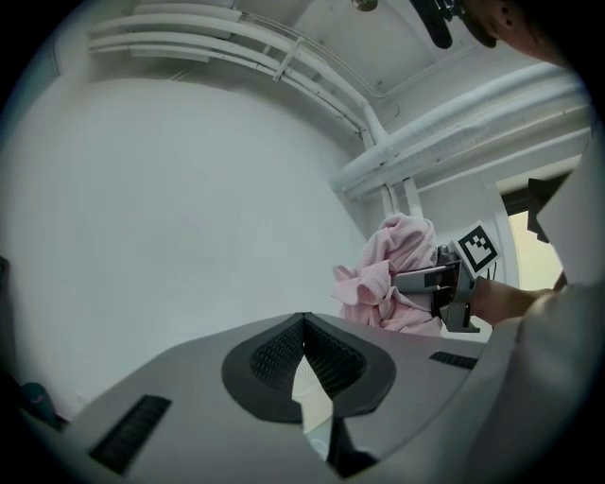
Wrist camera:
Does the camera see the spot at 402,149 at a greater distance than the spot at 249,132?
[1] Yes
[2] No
[2] No
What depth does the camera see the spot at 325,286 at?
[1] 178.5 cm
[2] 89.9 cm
[2] 89.9 cm
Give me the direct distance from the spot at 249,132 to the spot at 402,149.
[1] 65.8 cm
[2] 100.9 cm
[2] 100.9 cm
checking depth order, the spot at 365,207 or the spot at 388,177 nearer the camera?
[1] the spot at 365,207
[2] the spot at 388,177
[2] the spot at 388,177
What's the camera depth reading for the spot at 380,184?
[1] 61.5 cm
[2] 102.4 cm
[2] 102.4 cm
